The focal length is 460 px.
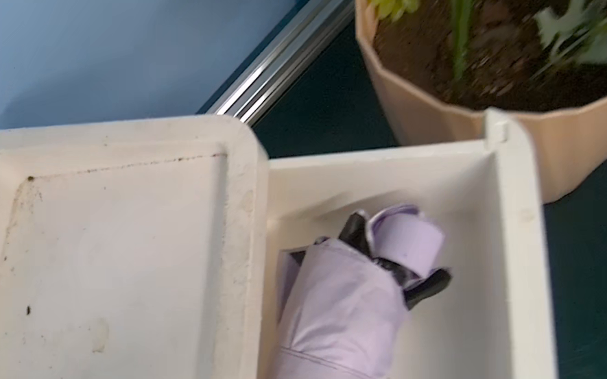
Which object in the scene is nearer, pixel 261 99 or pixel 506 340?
pixel 506 340

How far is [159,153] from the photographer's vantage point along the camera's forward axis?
0.26 meters

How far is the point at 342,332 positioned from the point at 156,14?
0.31m

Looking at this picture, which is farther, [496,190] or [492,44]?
[492,44]

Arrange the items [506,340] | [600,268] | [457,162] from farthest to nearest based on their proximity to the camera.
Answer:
[600,268], [457,162], [506,340]

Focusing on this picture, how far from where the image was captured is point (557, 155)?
325mm

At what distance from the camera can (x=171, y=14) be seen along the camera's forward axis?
414 mm

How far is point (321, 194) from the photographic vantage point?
282mm

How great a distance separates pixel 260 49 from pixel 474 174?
312 millimetres

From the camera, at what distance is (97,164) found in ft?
0.86

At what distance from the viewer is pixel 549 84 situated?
34.0 cm

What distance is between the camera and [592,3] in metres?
0.32

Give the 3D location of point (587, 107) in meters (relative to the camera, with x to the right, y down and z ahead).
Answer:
(0.135, -0.035, 0.275)

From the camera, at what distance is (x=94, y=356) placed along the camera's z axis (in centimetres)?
22.0

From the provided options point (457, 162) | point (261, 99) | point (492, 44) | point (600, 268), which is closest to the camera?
point (457, 162)

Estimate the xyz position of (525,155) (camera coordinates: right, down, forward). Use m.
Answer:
(0.094, -0.012, 0.238)

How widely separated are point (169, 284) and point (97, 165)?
0.286ft

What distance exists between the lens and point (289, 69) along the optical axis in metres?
0.49

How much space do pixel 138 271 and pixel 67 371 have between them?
0.06 metres

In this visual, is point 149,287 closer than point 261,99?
Yes

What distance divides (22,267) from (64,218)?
37 mm

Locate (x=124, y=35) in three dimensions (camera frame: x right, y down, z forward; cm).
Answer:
(-15.8, -12.6, 39.2)

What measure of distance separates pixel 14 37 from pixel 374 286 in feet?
1.03
